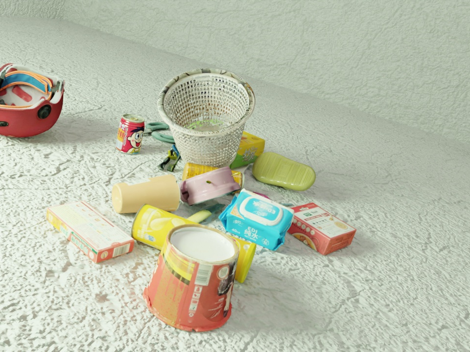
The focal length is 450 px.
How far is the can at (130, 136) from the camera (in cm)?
119.4
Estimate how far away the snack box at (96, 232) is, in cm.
78.4
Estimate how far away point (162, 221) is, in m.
0.751
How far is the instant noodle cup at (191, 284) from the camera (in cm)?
67.0
